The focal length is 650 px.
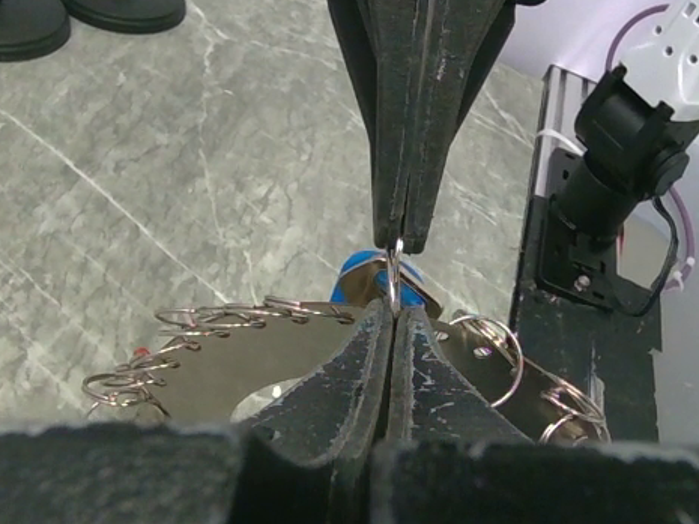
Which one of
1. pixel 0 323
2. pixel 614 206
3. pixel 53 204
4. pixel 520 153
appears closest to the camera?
pixel 0 323

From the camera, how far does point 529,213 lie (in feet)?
1.862

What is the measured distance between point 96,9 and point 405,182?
0.536 metres

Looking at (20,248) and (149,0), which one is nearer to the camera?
(20,248)

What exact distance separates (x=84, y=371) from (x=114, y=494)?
1.206 ft

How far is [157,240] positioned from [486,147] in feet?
1.076

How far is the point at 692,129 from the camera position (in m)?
0.454

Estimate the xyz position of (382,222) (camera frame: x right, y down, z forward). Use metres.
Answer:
(0.008, -0.009, 0.141)

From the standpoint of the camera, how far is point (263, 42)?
0.639 meters

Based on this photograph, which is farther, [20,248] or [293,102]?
[293,102]

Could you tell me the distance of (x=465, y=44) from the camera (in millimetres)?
125

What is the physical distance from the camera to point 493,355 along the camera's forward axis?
161mm

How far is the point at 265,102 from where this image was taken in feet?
1.887

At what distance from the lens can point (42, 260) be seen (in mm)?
415

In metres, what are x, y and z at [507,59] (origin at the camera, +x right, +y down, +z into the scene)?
(0.196, -0.251, 0.778)

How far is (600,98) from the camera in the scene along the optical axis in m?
0.471

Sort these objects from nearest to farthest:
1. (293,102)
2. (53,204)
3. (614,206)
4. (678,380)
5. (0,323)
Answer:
(0,323) → (53,204) → (678,380) → (614,206) → (293,102)

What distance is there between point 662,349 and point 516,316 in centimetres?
12.6

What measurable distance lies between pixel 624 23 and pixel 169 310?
1.970 ft

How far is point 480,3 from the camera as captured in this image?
122 millimetres

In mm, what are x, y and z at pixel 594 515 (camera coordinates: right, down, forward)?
(12, 12, 31)

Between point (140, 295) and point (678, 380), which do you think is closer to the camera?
point (140, 295)

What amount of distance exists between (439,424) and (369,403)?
13 mm
